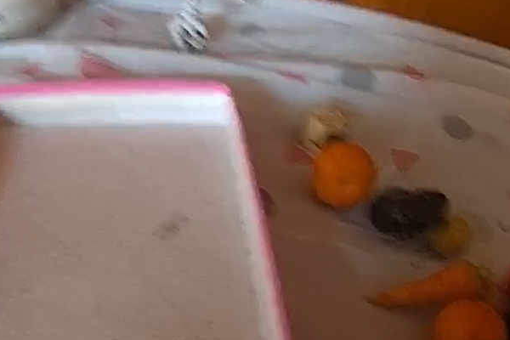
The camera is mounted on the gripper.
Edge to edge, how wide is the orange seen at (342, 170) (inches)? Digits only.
1.5
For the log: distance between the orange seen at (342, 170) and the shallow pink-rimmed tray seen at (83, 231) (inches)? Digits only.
6.1
